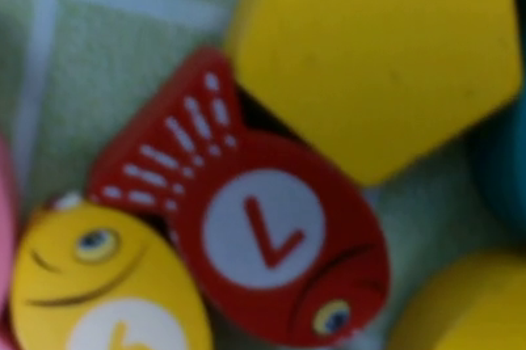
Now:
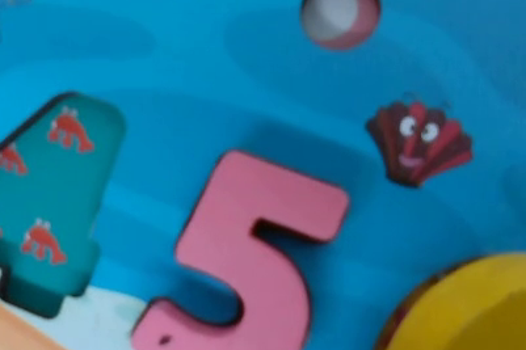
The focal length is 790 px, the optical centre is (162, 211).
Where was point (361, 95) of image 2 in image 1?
out of view
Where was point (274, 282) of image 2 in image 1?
out of view
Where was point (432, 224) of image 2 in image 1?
out of view
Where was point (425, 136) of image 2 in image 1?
out of view
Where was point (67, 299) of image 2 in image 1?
out of view
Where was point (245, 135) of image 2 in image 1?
out of view
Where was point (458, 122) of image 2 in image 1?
out of view
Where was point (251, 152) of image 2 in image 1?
out of view
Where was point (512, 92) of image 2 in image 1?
out of view
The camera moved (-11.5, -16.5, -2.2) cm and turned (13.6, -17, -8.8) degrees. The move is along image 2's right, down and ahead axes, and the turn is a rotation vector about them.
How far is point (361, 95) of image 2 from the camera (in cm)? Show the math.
Same point in image 1: out of view, so can't triangulate
Estimated depth ≈ 12.7 cm
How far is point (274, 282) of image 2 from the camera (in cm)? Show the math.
Same point in image 1: out of view, so can't triangulate
Estimated depth ≈ 12.4 cm
